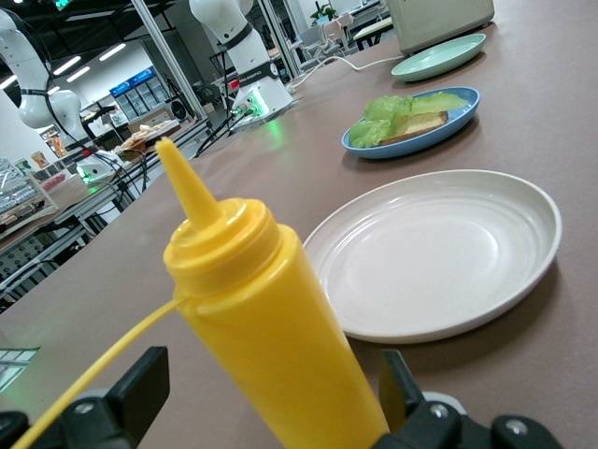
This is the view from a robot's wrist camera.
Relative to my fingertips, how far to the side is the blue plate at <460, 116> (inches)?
8.1 in right
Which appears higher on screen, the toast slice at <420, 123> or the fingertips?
The toast slice at <420, 123>
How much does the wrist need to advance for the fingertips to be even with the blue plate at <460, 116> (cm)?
Around 29.2 cm
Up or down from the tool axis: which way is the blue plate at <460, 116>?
Up
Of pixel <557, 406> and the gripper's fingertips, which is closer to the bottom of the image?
Pixel <557, 406>
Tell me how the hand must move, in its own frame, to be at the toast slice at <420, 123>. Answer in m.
0.177 m right; 0.159 m up; 0.345 m forward
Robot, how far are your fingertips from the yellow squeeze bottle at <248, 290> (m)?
Around 0.073 m
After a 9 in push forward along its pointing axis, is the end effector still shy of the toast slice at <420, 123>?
Yes
